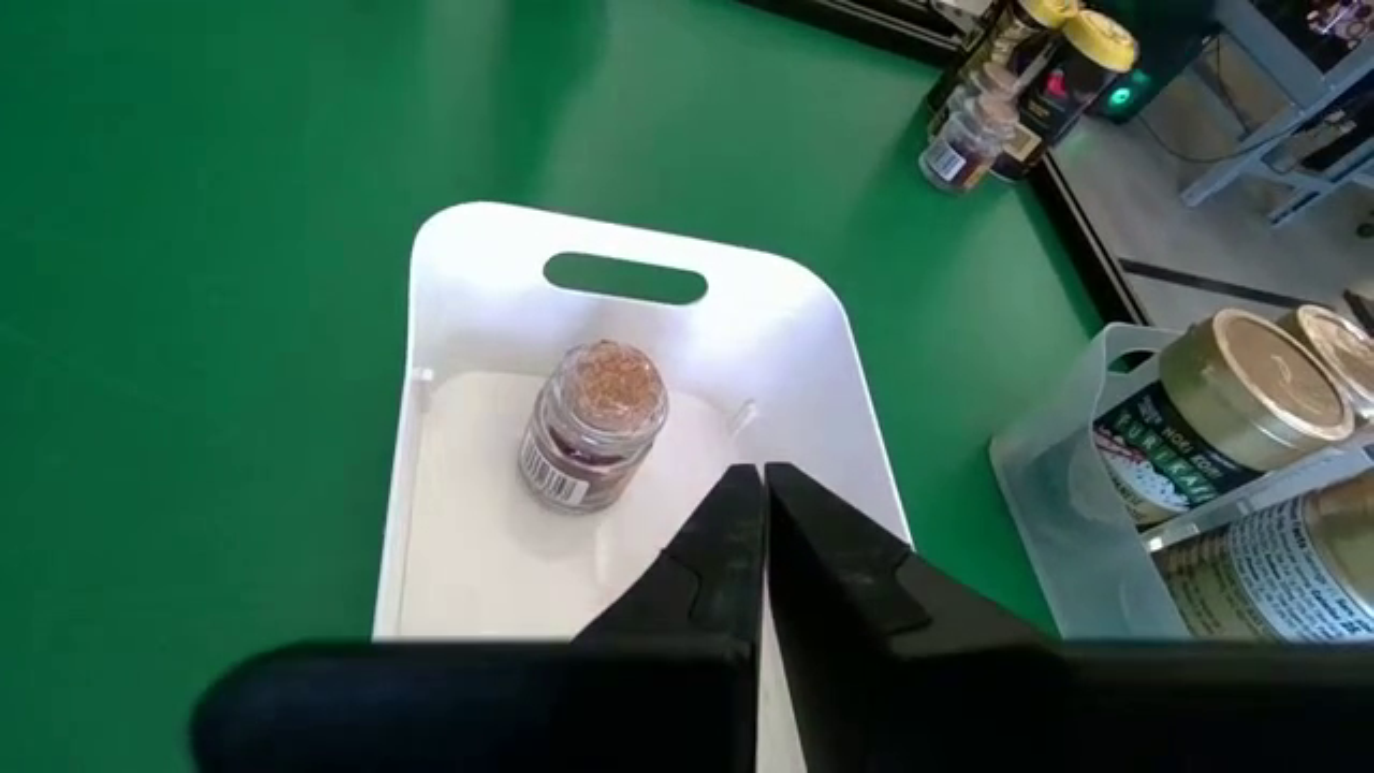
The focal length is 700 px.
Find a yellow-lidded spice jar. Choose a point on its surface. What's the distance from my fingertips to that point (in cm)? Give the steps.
Where the fingertips would meet: pixel (749, 503), depth: about 10.9 cm
Yellow-lidded spice jar: pixel (1241, 409), depth: about 24.4 cm
Forward = object depth - fingertip depth = 24.4 - 10.9 = 13.5 cm
Right of the fingertips: about 18.7 cm
Down from the fingertips: about -1.0 cm
Straight-line distance = sqrt(forward^2 + right^2 + down^2) = sqrt(13.5^2 + 18.7^2 + (-1.0)^2) = 23.1 cm
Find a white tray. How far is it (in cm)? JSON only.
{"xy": [503, 570], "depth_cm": 23.0}
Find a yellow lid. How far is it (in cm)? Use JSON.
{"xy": [1095, 33], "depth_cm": 43.3}
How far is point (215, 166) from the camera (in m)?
0.279
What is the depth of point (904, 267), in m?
0.409
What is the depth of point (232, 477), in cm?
21.7
